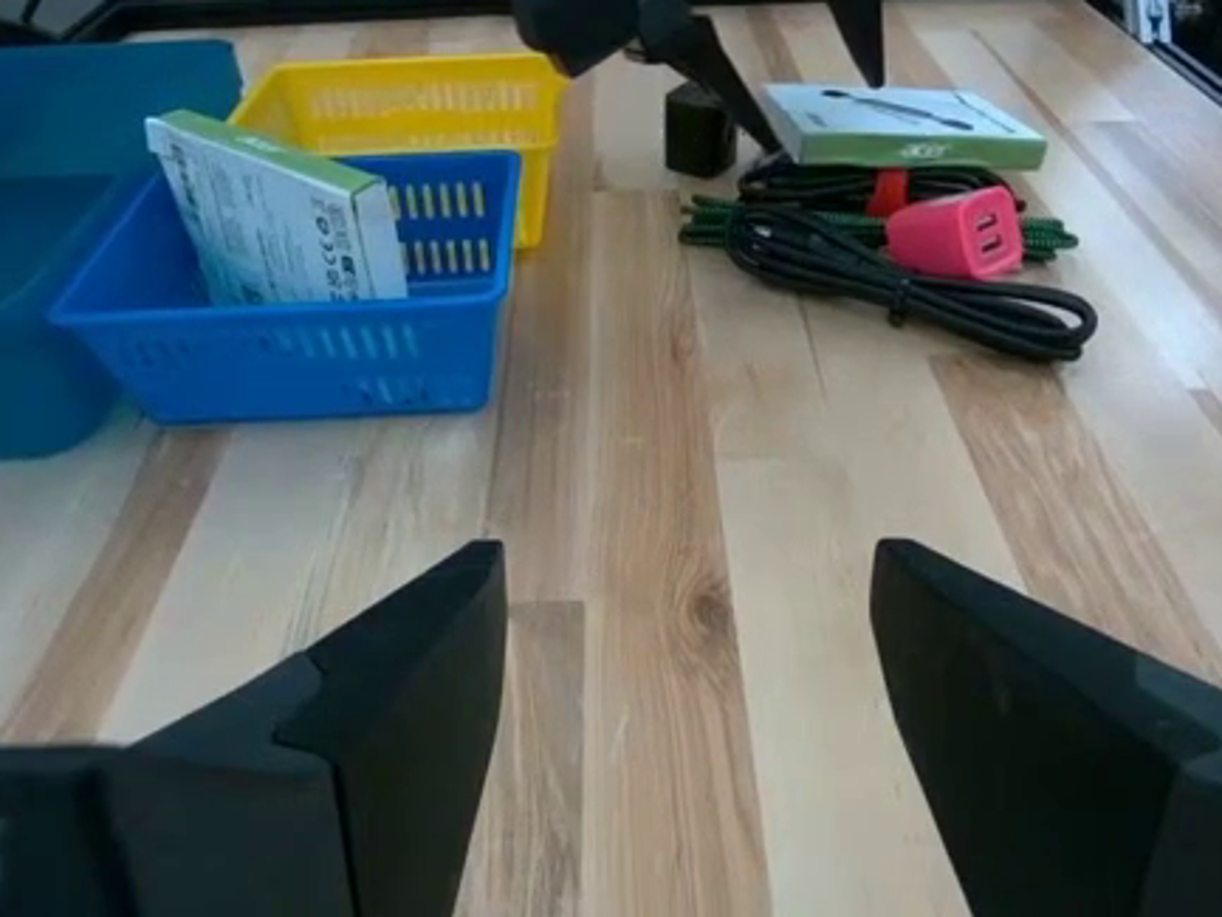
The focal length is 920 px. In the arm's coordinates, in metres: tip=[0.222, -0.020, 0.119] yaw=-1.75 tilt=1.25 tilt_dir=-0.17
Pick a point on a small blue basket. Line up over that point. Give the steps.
Small blue basket: at (317, 359)
Spot straight below the gripper: below the image
Offset right in the image ≈ -0.115 m
Offset up in the image ≈ 0.185 m
Image right, in the arm's axes = (cos(yaw), sin(yaw)) = (cos(-1.75), sin(-1.75)) = (-0.178, -0.984)
Image up, in the arm's axes = (-sin(yaw), cos(yaw)) = (0.984, -0.178)
Move = offset right × image right + offset up × image up = -0.115 × (-0.178, -0.984) + 0.185 × (0.984, -0.178) = (0.203, 0.080) m
Target = tip + move = (0.222, -0.020) + (0.203, 0.080) = (0.425, 0.060) m
Length of the move = √(0.203² + 0.080²) = 0.218 m
Lined up before the move (within 0.02 m)? 0.218 ≥ 0.02, so no
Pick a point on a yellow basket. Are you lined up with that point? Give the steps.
Yellow basket: at (444, 102)
Spot straight below the gripper: below the image
Offset right in the image ≈ -0.103 m
Offset up in the image ≈ 0.403 m
Image right, in the arm's axes = (cos(yaw), sin(yaw)) = (cos(-1.75), sin(-1.75)) = (-0.178, -0.984)
Image up, in the arm's axes = (-sin(yaw), cos(yaw)) = (0.984, -0.178)
Move = offset right × image right + offset up × image up = -0.103 × (-0.178, -0.984) + 0.403 × (0.984, -0.178) = (0.415, 0.030) m
Target = tip + move = (0.222, -0.020) + (0.415, 0.030) = (0.637, 0.010) m
Length of the move = √(0.415² + 0.030²) = 0.416 m
Lined up (within 0.02 m)? 0.416 ≥ 0.02, so no
